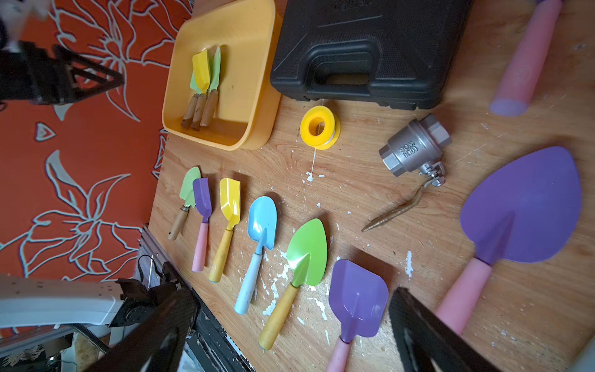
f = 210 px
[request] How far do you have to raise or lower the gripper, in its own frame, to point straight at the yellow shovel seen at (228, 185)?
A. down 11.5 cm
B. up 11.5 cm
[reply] A. down 11.5 cm
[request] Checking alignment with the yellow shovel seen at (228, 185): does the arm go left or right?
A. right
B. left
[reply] B. left
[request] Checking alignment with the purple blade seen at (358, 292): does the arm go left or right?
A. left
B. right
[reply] B. right
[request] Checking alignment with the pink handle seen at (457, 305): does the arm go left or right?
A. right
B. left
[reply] A. right
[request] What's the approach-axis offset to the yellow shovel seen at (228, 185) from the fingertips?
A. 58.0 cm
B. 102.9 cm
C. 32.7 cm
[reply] C. 32.7 cm
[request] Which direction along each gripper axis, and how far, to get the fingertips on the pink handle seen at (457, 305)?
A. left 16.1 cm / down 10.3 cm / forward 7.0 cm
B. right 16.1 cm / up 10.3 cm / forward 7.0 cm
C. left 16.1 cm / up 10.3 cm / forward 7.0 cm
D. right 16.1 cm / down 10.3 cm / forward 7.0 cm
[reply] D. right 16.1 cm / down 10.3 cm / forward 7.0 cm
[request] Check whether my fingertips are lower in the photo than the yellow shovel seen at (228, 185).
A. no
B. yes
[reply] B. yes
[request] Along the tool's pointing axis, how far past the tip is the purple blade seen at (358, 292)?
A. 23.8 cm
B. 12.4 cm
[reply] B. 12.4 cm
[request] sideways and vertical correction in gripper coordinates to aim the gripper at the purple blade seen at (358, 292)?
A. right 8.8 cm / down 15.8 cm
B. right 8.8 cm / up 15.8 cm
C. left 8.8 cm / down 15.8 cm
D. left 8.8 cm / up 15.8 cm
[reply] A. right 8.8 cm / down 15.8 cm
